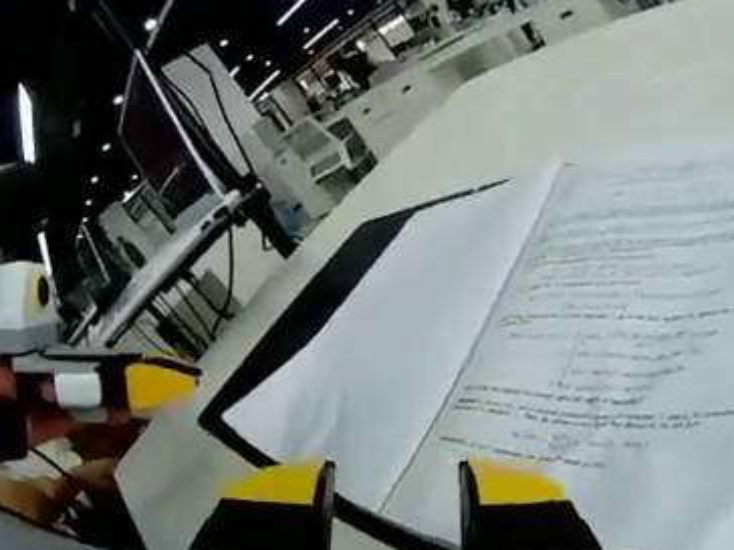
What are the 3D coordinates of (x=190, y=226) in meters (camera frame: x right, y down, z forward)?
(-0.256, -0.070, 0.580)

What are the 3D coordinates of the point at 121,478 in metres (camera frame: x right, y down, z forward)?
(-0.292, 0.237, 0.401)

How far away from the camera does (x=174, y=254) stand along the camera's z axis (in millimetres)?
519

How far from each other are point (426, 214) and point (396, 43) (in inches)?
210.83

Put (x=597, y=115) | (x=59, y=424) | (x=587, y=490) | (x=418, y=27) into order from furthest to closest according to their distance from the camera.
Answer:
1. (x=418, y=27)
2. (x=597, y=115)
3. (x=59, y=424)
4. (x=587, y=490)

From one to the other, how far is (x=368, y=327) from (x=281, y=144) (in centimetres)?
364.2

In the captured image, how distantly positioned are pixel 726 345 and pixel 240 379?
0.392 metres

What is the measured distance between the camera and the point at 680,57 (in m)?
0.367

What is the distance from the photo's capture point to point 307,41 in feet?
16.592

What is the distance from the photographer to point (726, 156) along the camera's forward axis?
0.191 metres

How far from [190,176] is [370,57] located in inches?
200.54

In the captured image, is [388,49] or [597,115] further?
[388,49]

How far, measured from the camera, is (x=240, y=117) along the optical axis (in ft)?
14.279

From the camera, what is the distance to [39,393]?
0.220 m

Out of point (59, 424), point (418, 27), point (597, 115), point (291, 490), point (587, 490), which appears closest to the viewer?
point (291, 490)

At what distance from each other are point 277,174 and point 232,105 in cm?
130.8

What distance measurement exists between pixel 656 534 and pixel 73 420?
330mm

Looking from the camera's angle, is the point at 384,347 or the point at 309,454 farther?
the point at 384,347

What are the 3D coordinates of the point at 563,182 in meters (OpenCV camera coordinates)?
(0.150, -0.072, 0.297)

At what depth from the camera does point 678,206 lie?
0.631ft

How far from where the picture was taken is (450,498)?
152mm

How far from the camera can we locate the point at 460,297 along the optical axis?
271mm

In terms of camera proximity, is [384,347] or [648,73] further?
[648,73]
